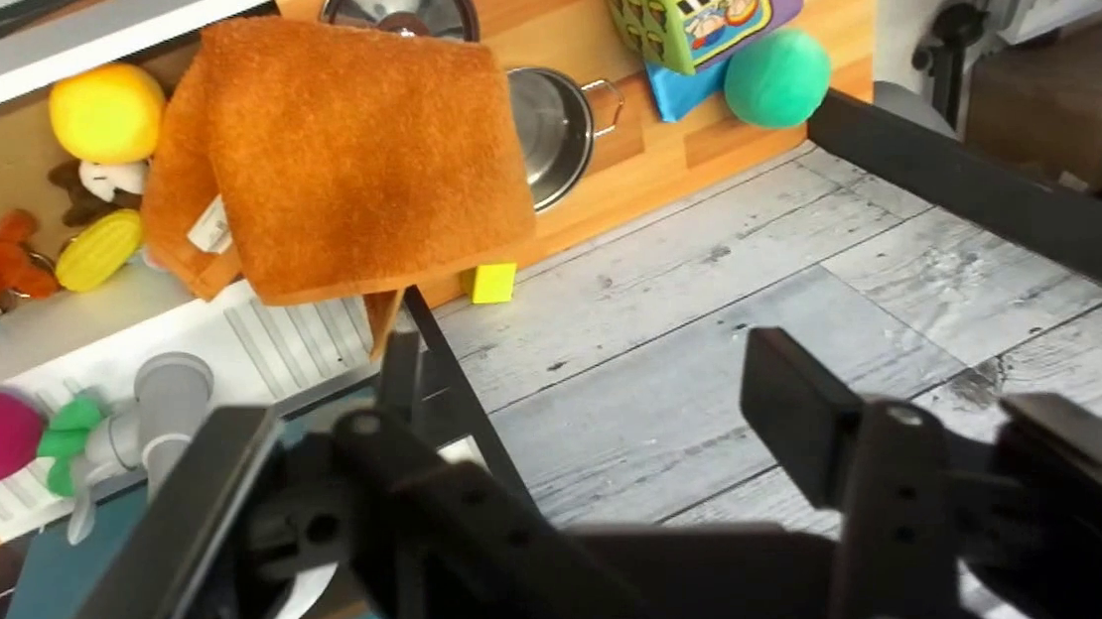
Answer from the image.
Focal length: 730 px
Of the two sideways gaps around the yellow ball, is the gap to the left border the larger one?
no

If we cropped this photo down to only its right half, would the orange cloth at (x=365, y=160) still be in it?
no

